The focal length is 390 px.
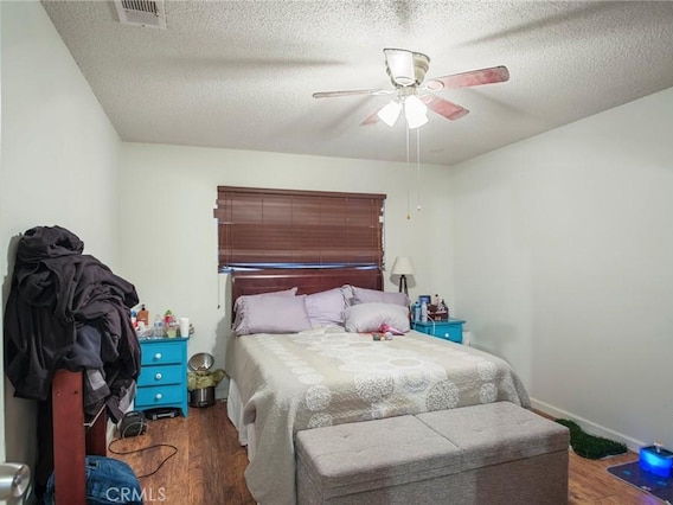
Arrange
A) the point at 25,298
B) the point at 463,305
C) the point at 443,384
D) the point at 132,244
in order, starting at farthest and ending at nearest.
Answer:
the point at 463,305
the point at 132,244
the point at 443,384
the point at 25,298

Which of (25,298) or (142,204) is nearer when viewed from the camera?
(25,298)

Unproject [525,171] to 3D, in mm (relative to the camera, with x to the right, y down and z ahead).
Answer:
(1721, -741, 3662)

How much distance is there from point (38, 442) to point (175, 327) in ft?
5.90

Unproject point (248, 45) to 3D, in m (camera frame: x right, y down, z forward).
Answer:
(-0.45, -1.06, 1.99)

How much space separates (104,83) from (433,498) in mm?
2914

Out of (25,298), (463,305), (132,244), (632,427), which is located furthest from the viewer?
(463,305)

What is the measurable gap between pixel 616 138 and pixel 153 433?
13.2 ft

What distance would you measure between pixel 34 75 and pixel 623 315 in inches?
146

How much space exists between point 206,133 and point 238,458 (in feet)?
8.36

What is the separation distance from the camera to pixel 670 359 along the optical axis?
8.54 ft

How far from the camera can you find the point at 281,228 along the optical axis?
3.99 meters

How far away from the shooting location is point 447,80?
192 cm

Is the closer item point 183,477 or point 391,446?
point 391,446

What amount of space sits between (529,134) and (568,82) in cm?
107

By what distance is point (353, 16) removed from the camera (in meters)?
1.77

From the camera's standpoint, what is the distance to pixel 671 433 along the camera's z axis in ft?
8.51

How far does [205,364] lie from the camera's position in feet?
12.1

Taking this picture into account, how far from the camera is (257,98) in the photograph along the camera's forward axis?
2.65 m

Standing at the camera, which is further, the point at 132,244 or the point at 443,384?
the point at 132,244

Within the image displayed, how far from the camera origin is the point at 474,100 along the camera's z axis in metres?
2.76

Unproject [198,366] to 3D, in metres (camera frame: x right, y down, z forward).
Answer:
(-1.31, 1.08, 3.66)

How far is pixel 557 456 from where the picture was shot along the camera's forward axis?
6.68 feet
